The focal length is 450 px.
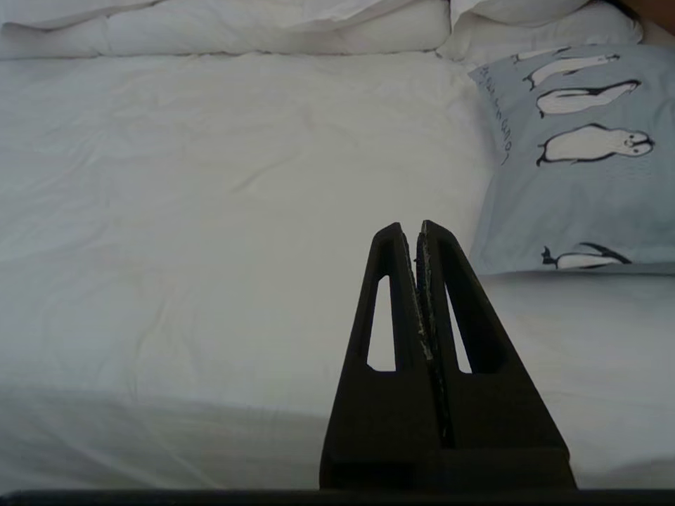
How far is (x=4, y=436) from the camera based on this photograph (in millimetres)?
509

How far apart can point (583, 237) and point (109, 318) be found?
0.507 metres

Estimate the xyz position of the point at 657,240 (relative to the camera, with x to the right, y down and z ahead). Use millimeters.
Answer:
(320, -12, 424)

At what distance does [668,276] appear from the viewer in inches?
19.16

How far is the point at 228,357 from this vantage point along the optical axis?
1.532 ft

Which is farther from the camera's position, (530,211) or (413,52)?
(413,52)

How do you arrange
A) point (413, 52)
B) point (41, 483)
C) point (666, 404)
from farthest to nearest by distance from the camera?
point (413, 52) → point (41, 483) → point (666, 404)

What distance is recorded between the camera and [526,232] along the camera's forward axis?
445 mm

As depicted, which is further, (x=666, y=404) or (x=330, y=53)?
(x=330, y=53)

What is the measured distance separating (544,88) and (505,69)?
6.95 inches

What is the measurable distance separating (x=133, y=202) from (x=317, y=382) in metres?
0.423

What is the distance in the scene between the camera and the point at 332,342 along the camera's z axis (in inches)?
18.20

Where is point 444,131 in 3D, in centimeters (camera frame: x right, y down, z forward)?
(19.1, -21.6, 79.7)

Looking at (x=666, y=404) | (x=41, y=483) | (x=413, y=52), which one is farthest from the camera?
(x=413, y=52)

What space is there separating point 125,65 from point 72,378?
0.954 metres

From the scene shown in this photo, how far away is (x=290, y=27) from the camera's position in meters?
1.087

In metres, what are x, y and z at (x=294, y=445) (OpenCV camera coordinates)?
(-0.040, 0.180, 0.428)

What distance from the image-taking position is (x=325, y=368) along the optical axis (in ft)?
1.456

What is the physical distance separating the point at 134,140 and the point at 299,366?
0.607 metres

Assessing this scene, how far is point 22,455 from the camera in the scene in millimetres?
519

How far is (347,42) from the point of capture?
112.7 cm

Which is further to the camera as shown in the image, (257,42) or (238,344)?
(257,42)

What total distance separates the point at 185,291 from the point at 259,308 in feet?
0.312
